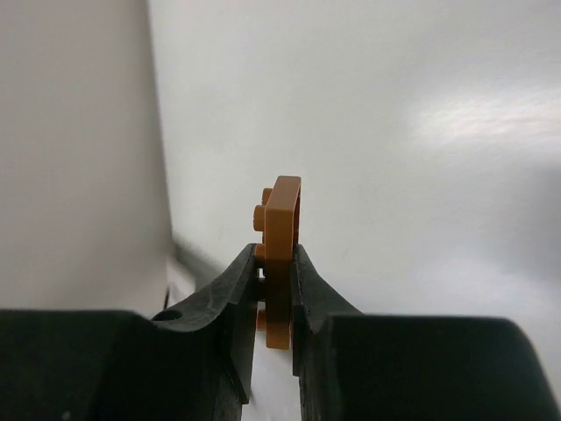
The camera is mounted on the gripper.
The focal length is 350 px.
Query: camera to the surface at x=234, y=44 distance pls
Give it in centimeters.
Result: 44.4
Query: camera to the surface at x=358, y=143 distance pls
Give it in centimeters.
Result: 30.1
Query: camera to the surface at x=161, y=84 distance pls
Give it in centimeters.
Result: 69.8
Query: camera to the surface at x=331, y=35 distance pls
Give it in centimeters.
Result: 30.7
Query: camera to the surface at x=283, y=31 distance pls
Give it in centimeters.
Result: 36.1
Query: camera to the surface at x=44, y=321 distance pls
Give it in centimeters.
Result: 3.4
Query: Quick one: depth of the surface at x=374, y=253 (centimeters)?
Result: 30.4
